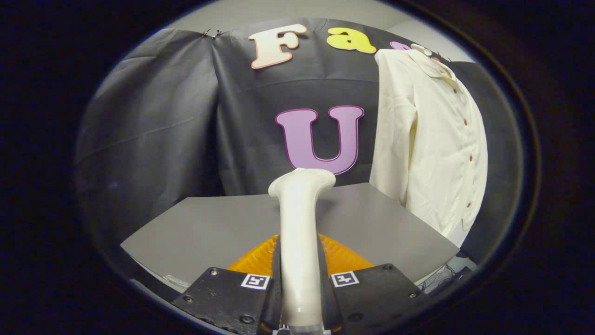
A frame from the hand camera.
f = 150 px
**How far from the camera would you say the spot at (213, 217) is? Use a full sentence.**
Measured from the camera, the spot at (213, 217) is 0.247 m away.

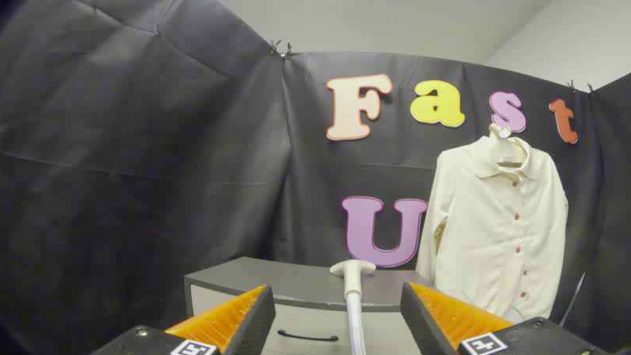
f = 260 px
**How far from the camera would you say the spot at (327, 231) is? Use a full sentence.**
Measured from the camera, the spot at (327, 231) is 0.915 m away.

